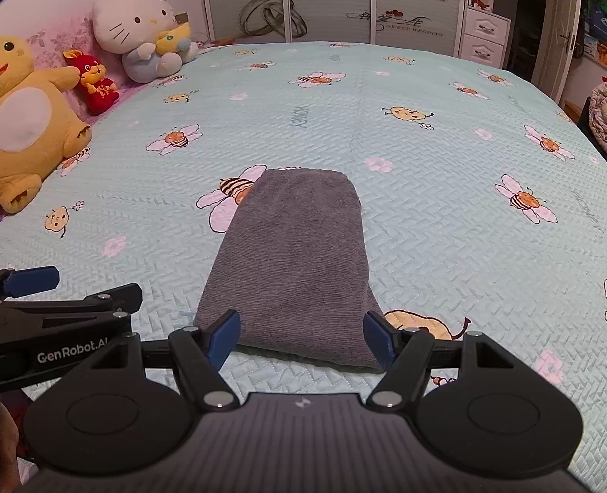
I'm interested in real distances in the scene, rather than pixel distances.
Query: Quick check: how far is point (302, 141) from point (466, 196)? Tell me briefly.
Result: As the crow flies, point (302, 141) to point (466, 196) is 33.8 cm.
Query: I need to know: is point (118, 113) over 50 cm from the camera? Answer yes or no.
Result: Yes.
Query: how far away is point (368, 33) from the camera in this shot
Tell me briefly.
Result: The distance between the lens and point (368, 33) is 172.2 cm.
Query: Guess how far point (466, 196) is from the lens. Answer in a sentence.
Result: The estimated depth of point (466, 196) from the camera is 44.1 cm.
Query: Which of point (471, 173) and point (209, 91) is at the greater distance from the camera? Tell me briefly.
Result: For point (471, 173) versus point (209, 91), the deeper object is point (209, 91).
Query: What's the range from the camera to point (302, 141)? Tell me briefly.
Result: The depth at point (302, 141) is 56.4 cm.
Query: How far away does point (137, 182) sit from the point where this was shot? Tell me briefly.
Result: Measured from the camera, point (137, 182) is 52.2 cm away.
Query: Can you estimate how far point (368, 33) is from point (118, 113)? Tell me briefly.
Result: Straight-line distance, point (118, 113) to point (368, 33): 187.6 cm.
